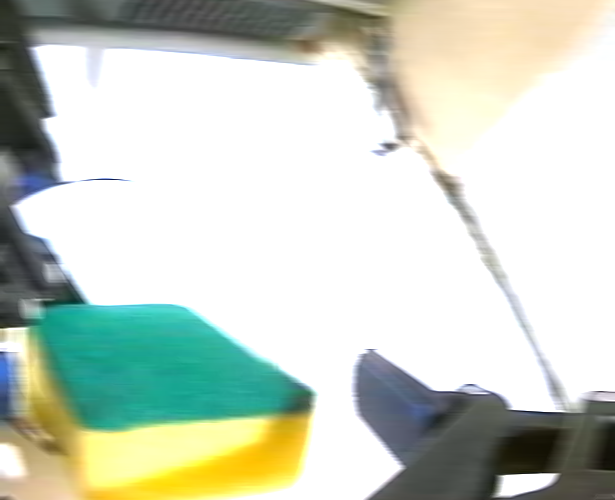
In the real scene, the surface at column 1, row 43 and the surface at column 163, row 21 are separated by 8.3 inches, point to point.
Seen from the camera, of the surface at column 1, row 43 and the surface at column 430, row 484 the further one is the surface at column 1, row 43.
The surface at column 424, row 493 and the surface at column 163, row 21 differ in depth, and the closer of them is the surface at column 424, row 493.
